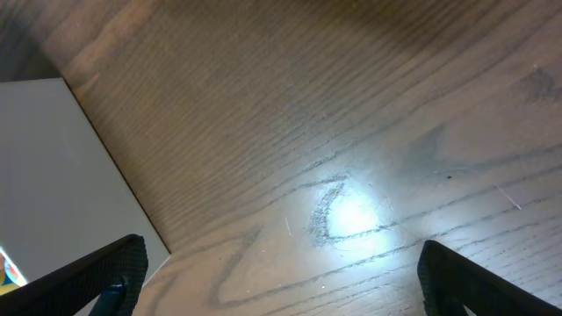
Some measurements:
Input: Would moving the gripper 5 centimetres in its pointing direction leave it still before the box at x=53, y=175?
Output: Yes.
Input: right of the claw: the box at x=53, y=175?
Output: No.
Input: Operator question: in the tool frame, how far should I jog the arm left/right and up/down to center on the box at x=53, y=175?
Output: Left 16.3 centimetres; down 2.6 centimetres.
